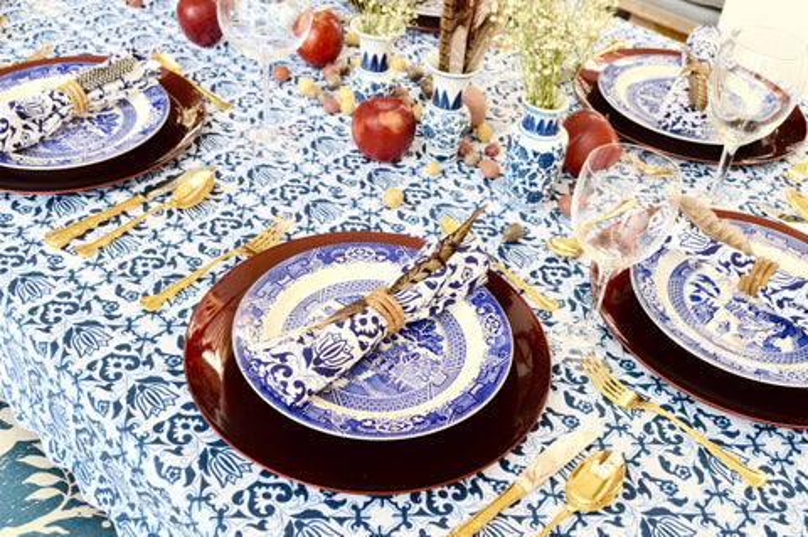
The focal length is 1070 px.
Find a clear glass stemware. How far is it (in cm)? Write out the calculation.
Pixel: (621, 214)
Endpoints: (581, 345), (642, 147)
Apparent size = sqrt((642 - 581)^2 + (345 - 147)^2) = 207 px
Real size ≈ 18.6 cm
Depth = focal length * real size / apparent size = 1070 * 18.6 / 207 = 96.1 cm
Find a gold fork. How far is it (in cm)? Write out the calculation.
Pixel: (645, 404)
Endpoints: (581, 364), (765, 482)
Apparent size = sqrt((765 - 581)^2 + (482 - 364)^2) = 219 px
Real size ≈ 19.8 cm
Depth = focal length * real size / apparent size = 1070 * 19.8 / 219 = 96.7 cm
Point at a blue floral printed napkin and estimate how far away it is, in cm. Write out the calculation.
Pixel: (362, 329)
Endpoints: (260, 382), (489, 258)
Apparent size = sqrt((489 - 260)^2 + (382 - 258)^2) = 260 px
Real size ≈ 22.2 cm
Depth = focal length * real size / apparent size = 1070 * 22.2 / 260 = 91.4 cm
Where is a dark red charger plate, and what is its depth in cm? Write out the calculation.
Pixel: (356, 453)
Endpoints: (187, 372), (534, 423)
Apparent size = sqrt((534 - 187)^2 + (423 - 372)^2) = 351 px
Real size ≈ 29.1 cm
Depth = focal length * real size / apparent size = 1070 * 29.1 / 351 = 88.7 cm
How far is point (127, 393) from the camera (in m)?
0.933
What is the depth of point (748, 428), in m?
0.949
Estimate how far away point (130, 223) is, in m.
1.113
